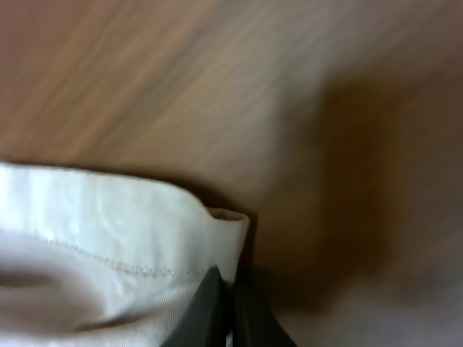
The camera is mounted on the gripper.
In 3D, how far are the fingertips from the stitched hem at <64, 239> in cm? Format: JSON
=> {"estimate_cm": 7.1}
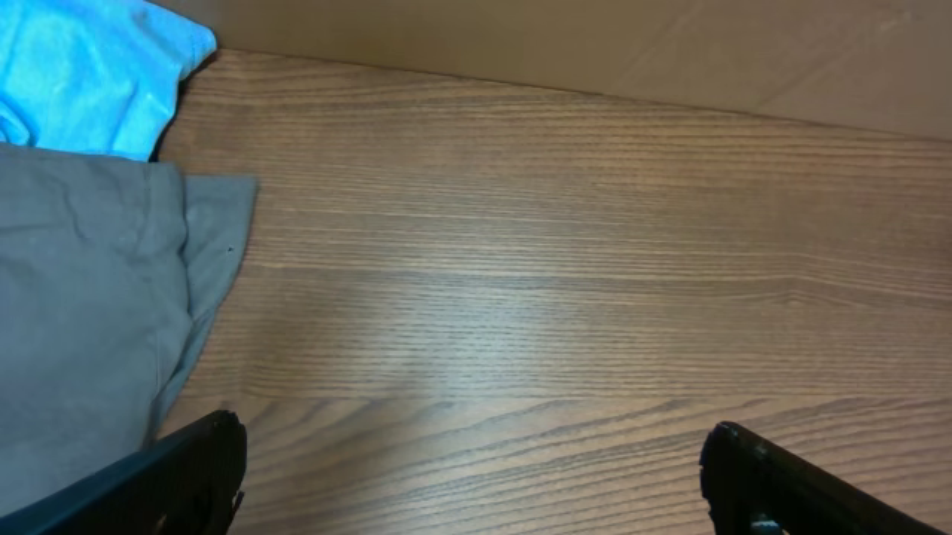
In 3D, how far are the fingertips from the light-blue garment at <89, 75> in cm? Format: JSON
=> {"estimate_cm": 36.4}
